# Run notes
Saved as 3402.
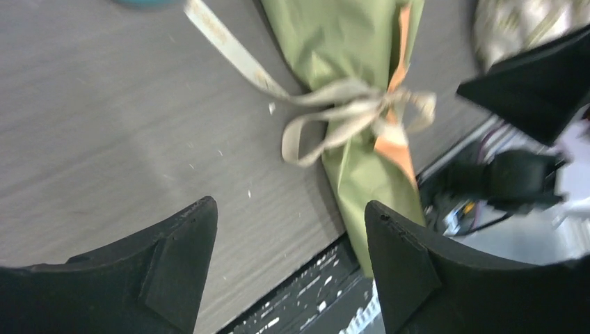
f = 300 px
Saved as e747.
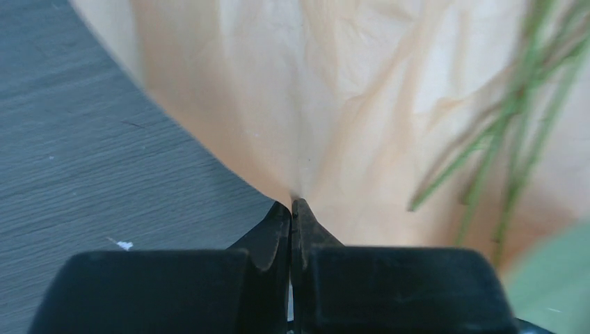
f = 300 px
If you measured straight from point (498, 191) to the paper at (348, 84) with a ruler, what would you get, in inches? 5.4 inches
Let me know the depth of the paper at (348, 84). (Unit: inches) 7.9 inches
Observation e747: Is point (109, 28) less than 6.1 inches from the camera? no
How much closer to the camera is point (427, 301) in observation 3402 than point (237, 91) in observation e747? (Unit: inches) 4.8 inches
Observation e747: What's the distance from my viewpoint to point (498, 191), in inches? 8.7 inches
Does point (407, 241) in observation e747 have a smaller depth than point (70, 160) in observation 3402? yes
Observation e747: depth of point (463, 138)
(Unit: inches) 8.4 inches
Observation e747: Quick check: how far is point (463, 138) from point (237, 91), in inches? 6.4 inches
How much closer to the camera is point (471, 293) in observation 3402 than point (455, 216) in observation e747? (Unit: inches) 6.5 inches
